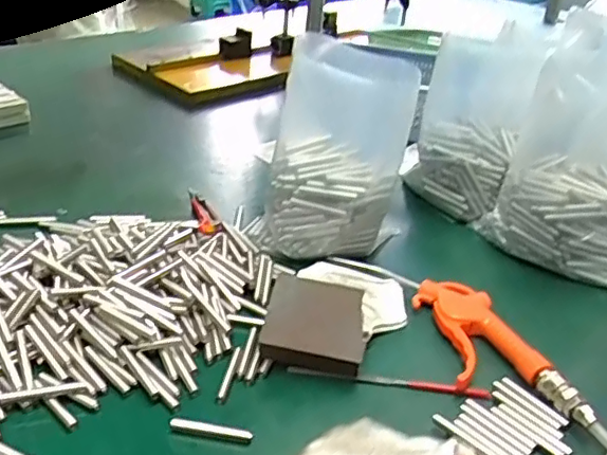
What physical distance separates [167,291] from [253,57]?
0.827 metres

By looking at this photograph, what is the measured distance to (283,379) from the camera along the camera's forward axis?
505mm

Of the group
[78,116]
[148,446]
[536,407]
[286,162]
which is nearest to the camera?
[148,446]

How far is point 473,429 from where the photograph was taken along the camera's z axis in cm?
46.4

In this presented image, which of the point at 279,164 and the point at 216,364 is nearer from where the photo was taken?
the point at 216,364

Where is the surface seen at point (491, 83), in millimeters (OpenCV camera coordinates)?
(230, -177, 776)

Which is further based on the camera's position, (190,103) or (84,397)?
(190,103)

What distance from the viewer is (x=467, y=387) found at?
49.5cm

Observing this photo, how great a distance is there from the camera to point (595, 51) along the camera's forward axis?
30.34 inches

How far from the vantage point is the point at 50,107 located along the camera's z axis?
43.28 inches

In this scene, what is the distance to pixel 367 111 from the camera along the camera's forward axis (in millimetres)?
660

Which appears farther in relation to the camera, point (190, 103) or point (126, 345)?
point (190, 103)

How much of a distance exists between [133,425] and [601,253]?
0.483m

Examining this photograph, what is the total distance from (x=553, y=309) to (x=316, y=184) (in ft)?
0.918

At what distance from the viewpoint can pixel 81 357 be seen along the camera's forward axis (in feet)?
1.641

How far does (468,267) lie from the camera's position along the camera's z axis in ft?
2.411

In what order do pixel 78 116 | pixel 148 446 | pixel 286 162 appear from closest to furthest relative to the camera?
pixel 148 446, pixel 286 162, pixel 78 116

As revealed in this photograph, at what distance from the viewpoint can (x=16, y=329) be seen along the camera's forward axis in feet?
1.662

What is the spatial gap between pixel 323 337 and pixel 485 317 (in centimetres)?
16.0

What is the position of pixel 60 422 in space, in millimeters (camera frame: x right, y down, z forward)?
(-172, 139, 449)

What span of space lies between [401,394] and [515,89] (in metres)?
0.390

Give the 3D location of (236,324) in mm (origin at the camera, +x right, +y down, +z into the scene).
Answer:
(-59, 85, 558)

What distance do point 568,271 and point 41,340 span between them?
1.674 ft
